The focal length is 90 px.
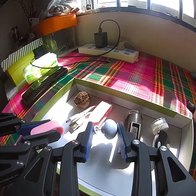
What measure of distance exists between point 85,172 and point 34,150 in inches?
2.92

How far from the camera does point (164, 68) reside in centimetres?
26.1

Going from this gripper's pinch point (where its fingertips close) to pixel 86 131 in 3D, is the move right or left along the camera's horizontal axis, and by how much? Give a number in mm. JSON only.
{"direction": "left", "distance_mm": 22}

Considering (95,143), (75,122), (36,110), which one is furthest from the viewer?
(36,110)

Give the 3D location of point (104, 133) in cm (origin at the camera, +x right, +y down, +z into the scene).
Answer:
(0.8, 4.2, 10.5)

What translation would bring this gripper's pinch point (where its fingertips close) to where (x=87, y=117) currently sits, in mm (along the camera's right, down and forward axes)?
(-27, -7, 31)

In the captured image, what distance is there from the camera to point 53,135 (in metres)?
0.102

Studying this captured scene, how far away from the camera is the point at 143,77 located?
0.229 metres

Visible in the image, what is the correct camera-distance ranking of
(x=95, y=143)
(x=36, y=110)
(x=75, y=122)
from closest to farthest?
(x=95, y=143), (x=75, y=122), (x=36, y=110)

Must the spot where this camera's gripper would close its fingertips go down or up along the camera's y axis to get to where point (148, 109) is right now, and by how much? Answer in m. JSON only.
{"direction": "up", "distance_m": 0.022}

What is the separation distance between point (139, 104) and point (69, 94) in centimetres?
13.7

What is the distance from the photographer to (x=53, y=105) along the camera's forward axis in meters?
0.160

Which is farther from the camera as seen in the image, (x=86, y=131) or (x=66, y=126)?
(x=66, y=126)

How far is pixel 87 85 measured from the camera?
7.05 inches

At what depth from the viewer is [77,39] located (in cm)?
48.3

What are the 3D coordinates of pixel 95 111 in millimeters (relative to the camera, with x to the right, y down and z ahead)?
(-4, 20, 139)

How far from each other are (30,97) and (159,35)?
50.7cm

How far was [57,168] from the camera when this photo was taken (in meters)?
0.092

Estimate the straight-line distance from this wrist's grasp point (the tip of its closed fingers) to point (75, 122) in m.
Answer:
0.053

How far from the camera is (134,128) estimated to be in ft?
0.376

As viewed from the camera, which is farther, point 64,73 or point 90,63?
point 90,63

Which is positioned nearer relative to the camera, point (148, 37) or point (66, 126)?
point (66, 126)

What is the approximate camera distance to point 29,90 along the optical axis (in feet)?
0.748

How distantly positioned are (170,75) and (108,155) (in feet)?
0.992

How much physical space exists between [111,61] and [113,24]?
8.90 inches

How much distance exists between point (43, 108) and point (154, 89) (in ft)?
0.785

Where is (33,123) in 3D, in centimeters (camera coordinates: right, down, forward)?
(-9.1, 3.4, 10.3)
